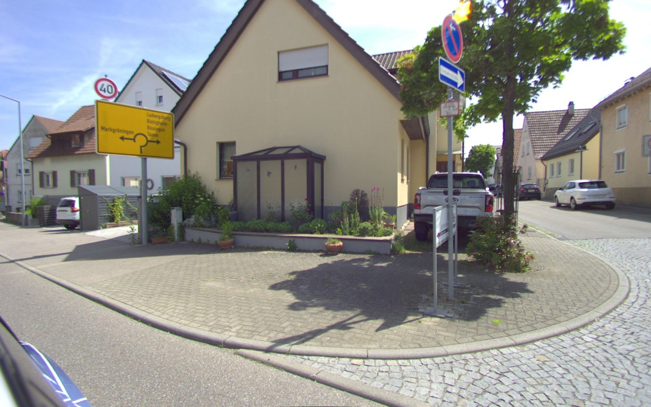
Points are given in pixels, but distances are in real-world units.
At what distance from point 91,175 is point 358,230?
2631 centimetres

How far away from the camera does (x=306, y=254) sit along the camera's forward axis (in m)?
7.87

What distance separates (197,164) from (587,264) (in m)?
11.3

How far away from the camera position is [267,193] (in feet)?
37.0

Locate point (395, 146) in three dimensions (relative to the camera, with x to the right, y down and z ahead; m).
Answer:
(2.18, -1.58, 9.86)

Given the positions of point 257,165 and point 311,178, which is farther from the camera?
point 311,178

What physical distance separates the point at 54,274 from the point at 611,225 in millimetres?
16289

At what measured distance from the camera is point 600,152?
2255 cm

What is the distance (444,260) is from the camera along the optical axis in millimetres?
6818

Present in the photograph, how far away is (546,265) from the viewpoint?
6201 millimetres

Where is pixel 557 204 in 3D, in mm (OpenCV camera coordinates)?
(14557, 122, 20768)

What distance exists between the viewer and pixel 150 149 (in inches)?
422

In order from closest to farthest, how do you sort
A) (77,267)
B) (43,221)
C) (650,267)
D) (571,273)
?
(571,273) < (650,267) < (77,267) < (43,221)

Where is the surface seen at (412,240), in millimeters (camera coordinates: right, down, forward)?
(2527, 1011, 9259)

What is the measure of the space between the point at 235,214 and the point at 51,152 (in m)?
27.4

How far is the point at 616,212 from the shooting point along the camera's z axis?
52.7 ft

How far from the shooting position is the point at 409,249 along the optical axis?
25.4 feet

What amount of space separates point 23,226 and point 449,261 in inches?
993

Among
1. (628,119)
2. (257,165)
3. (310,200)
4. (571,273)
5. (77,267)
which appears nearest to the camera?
(571,273)

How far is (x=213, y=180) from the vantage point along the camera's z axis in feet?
38.9

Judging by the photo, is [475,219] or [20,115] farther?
[20,115]

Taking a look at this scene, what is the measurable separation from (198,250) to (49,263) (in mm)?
3562

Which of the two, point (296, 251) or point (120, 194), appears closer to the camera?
point (296, 251)
